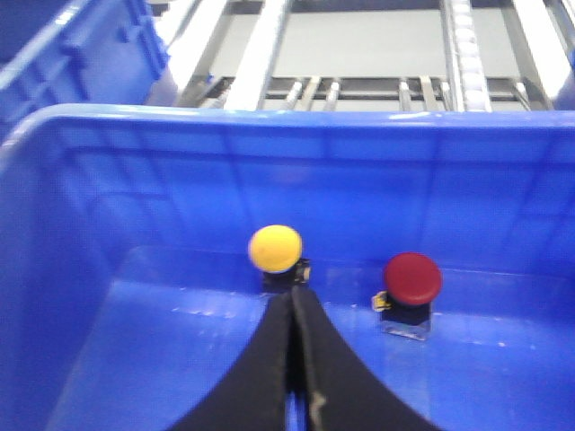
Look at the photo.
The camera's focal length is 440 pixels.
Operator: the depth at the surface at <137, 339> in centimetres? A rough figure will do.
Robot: It's roughly 35 cm from the lens.
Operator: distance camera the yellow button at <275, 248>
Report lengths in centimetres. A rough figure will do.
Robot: 30 cm, roughly.
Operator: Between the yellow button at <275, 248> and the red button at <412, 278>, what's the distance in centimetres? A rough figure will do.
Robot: approx 9 cm
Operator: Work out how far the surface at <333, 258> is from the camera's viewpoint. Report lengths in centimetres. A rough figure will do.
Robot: Around 37 cm.
